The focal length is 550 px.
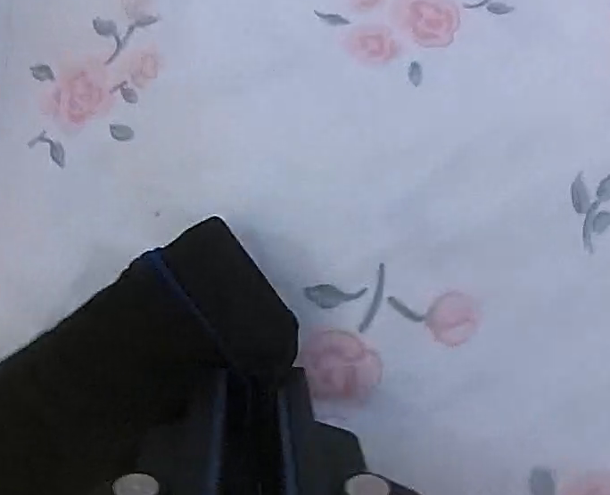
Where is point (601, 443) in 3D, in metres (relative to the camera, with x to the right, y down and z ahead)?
(0.060, 0.038, 0.093)

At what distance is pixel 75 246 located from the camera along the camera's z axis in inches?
3.90

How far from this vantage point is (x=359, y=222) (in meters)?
0.101

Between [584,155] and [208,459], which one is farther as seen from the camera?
[584,155]

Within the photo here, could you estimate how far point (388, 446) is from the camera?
0.304 ft

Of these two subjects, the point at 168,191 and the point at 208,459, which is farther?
the point at 168,191

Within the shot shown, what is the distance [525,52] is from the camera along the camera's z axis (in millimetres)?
111

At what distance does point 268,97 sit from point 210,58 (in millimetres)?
16

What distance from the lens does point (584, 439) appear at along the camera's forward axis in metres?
0.093

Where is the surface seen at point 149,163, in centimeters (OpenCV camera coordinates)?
(-3.0, -1.6, 10.2)

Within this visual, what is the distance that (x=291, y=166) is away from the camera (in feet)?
0.340

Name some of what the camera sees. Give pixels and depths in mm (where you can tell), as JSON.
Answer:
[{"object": "black pants", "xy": [190, 313]}, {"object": "white floral sheet", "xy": [333, 116], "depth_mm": 106}]

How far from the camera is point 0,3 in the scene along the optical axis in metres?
0.110

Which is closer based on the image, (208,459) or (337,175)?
(208,459)

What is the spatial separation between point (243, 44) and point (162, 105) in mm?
22

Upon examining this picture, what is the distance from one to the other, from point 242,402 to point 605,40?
0.117m

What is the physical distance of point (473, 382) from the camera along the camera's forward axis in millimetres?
95

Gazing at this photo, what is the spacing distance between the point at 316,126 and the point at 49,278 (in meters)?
0.060
